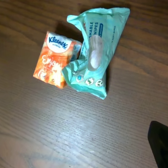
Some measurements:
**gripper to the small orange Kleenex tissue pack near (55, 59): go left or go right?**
For the small orange Kleenex tissue pack near (55, 59), it's left.

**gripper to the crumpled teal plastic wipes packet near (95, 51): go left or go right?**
For the crumpled teal plastic wipes packet near (95, 51), it's right.

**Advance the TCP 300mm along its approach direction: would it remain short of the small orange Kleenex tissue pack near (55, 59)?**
no

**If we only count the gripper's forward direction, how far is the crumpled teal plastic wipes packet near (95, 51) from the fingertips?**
The crumpled teal plastic wipes packet near (95, 51): 4.6in.

